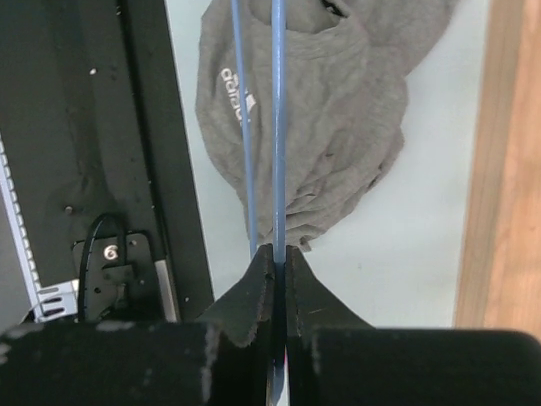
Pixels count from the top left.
How far is the t-shirt at pixel (340, 113) from me, looking through this camera?
=> That's 12.4 in.
From the point at (417, 197), how far is the t-shirt at pixel (340, 113)?
=> Just about 6.8 in.
At what distance from the camera does the point at (234, 200) appear?
=> Depth: 15.9 in.
Based on this photo, what's the distance between the point at (326, 314) and the point at (223, 192)?
=> ~12.8 in
Of the two, the point at (326, 314) and the point at (308, 185), which is closest to the camera?
=> The point at (326, 314) is nearer the lens.
Compare the point at (464, 190) with the point at (165, 121): which one is closer to the camera?
=> The point at (165, 121), it seems.
What's the 3D distance the point at (308, 185) to the point at (165, 121)?
=> Roughly 6.1 in.
